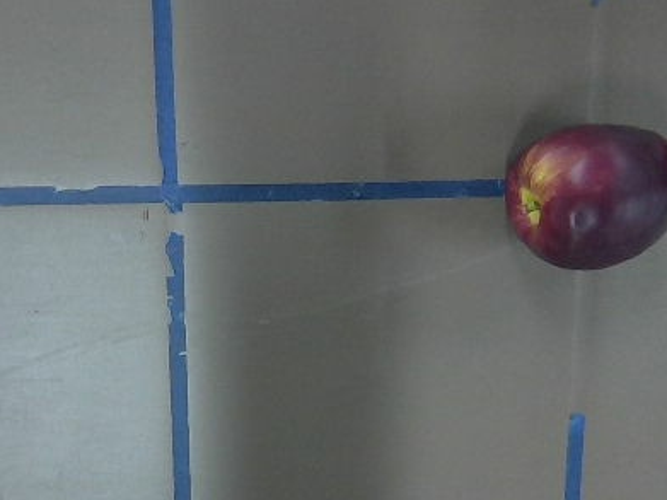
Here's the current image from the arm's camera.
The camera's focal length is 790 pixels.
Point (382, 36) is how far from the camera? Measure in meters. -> 0.440 meters
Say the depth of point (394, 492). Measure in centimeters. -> 47.9 centimeters
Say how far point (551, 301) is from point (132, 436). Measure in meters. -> 0.259 meters
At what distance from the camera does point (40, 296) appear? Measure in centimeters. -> 43.3 centimeters
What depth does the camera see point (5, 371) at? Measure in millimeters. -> 437 millimeters
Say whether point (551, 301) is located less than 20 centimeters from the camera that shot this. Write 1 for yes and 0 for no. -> 0
